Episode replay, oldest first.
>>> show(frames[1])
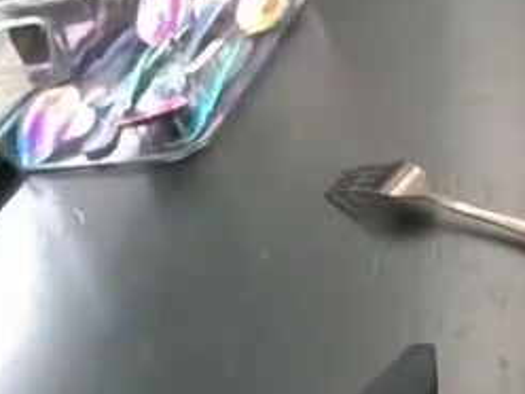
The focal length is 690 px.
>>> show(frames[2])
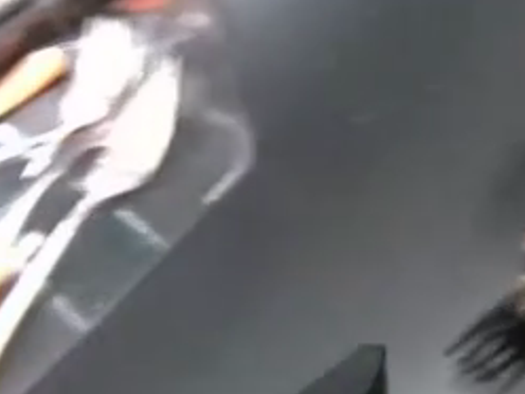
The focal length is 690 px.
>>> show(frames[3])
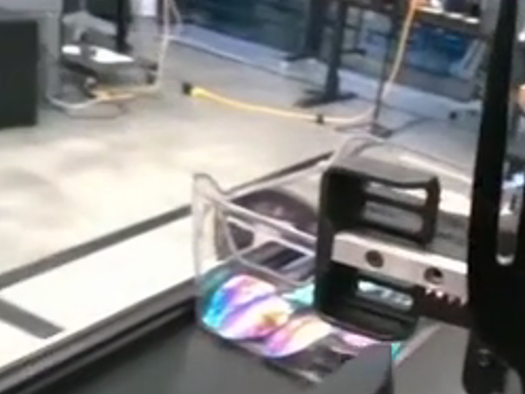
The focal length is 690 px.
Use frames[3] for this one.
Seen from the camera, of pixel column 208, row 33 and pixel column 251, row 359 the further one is pixel column 208, row 33.
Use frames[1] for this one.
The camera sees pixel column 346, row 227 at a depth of 12.6 in.
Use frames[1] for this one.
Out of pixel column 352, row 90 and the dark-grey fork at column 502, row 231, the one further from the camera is pixel column 352, row 90.
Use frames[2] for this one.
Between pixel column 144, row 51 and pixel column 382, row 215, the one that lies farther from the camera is pixel column 144, row 51.
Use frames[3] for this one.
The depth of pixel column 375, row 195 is 8.2 in.
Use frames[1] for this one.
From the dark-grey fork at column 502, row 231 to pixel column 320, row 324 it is 3.4 in.
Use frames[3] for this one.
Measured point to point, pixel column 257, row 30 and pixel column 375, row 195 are 195.9 in apart.
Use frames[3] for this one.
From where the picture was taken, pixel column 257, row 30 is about 198.8 in away.
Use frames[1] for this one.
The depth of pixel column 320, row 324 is 10.9 in.
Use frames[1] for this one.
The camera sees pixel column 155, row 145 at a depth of 16.9 in.
